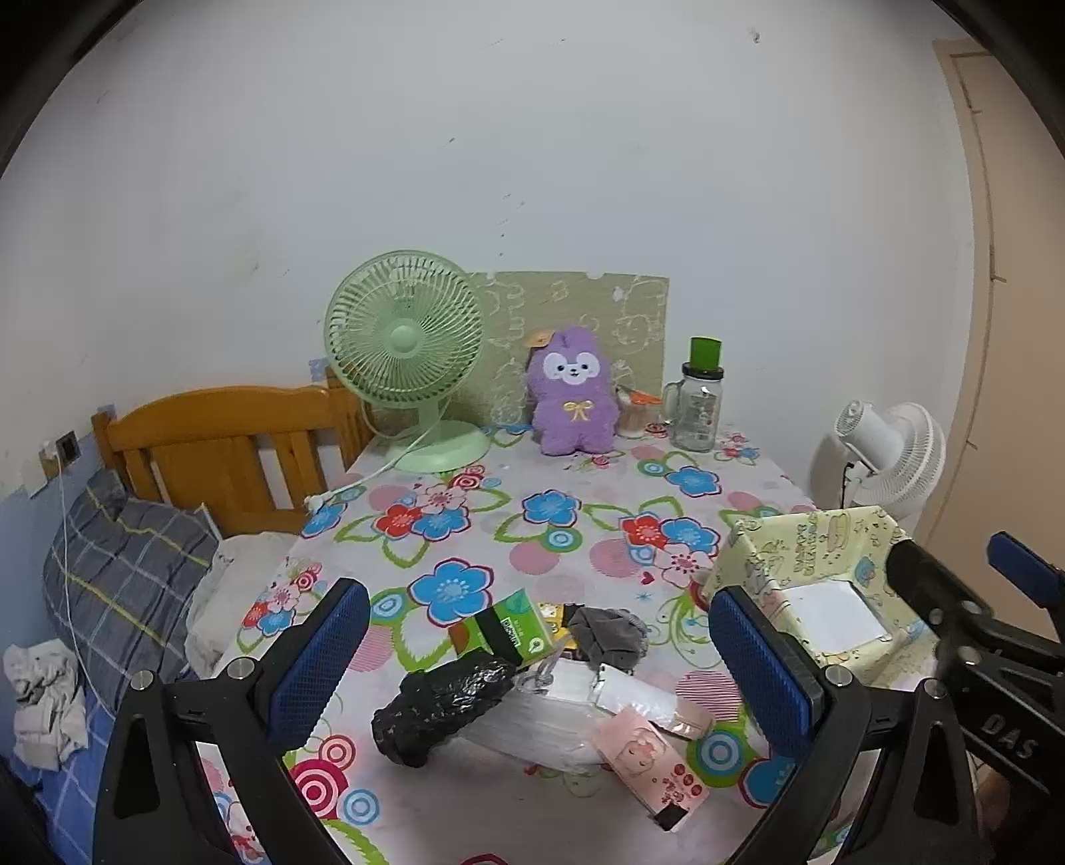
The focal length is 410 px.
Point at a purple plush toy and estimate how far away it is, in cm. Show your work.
Pixel: (574, 416)
Endpoints: (534, 396), (611, 386)
Span in pixels = √((611 - 534)² + (396 - 386)²) = 78 px
Real span ≈ 12.6 cm
Distance = focal length × real span / span in pixels = 410 × 12.6 / 78 = 66.2 cm
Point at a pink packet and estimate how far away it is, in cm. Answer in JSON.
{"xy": [645, 761], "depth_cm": 20.4}
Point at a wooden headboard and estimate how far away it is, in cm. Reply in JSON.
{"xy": [198, 436], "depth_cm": 70.2}
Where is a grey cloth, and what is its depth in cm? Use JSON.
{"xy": [612, 638], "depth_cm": 27.4}
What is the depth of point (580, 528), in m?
0.477
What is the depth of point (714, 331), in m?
0.712
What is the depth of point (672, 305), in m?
0.690
